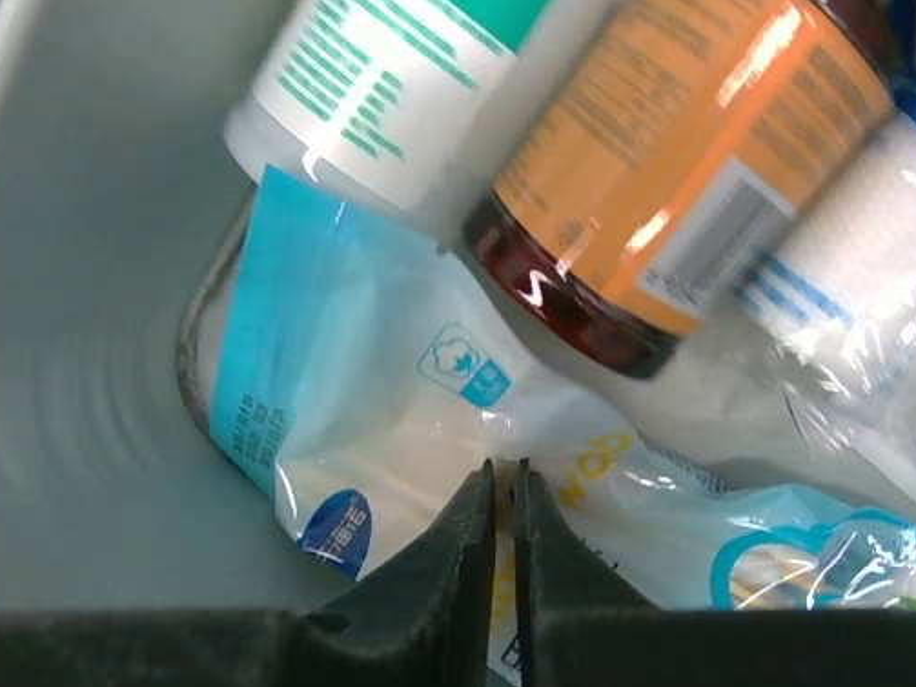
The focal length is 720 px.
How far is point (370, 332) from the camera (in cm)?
12.8
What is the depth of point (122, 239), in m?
0.131
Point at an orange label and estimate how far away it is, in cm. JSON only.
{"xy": [722, 99], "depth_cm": 10.1}
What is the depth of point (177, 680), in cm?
3.2
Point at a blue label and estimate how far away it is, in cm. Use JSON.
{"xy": [337, 536], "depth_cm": 15.0}
